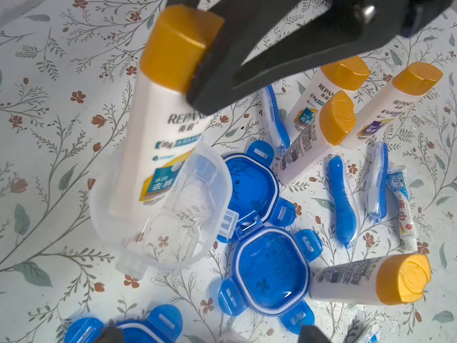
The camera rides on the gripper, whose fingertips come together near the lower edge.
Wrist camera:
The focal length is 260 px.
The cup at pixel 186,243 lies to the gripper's left.
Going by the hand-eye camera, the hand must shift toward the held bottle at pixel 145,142 up.
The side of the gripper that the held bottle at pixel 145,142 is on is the left.
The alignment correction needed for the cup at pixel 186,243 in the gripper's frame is 3.4 cm to the left and 8.2 cm down.
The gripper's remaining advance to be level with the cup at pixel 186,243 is 16.0 cm.
